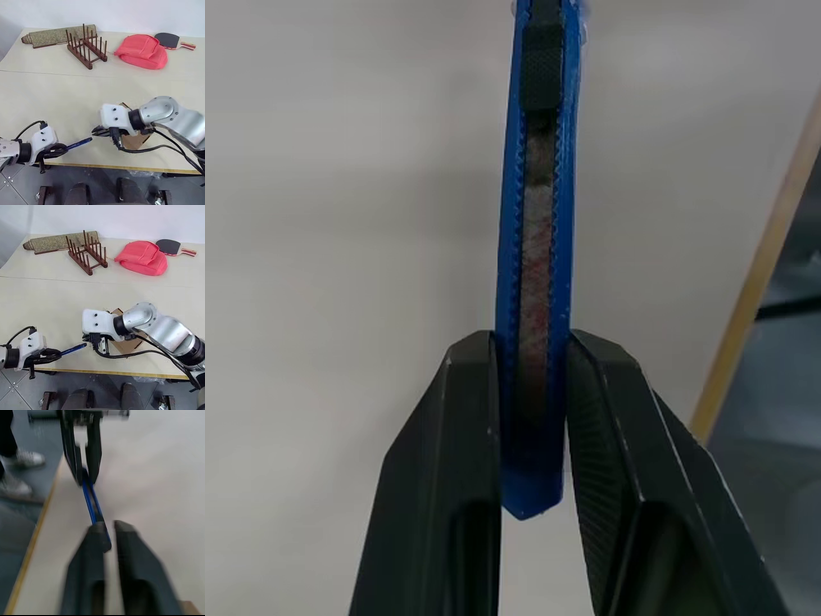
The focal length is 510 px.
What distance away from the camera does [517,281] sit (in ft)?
0.292

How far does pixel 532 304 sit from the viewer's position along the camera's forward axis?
0.088m

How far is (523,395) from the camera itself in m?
0.086

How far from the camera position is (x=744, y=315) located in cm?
12.3

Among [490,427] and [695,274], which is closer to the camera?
[490,427]

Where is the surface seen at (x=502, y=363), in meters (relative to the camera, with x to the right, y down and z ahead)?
(-0.002, 0.010, 0.087)

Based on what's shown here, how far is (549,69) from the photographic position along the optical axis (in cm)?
9.2

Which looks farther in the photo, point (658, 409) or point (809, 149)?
point (809, 149)

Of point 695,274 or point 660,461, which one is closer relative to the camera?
point 660,461

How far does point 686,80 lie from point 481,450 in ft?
0.327

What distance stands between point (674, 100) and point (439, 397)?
0.089m

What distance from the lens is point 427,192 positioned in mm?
116

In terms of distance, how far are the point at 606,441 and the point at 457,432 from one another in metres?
0.020

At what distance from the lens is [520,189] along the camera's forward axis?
0.300 ft

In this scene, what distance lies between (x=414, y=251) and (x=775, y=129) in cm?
9.0

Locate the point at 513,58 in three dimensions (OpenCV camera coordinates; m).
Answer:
(0.000, -0.047, 0.095)

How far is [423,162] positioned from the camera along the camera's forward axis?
116mm

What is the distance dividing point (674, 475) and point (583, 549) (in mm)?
25

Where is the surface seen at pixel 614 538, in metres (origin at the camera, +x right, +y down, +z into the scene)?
(0.013, 0.029, 0.063)

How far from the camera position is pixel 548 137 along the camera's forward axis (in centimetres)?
9.2

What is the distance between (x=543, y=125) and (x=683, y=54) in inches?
1.88
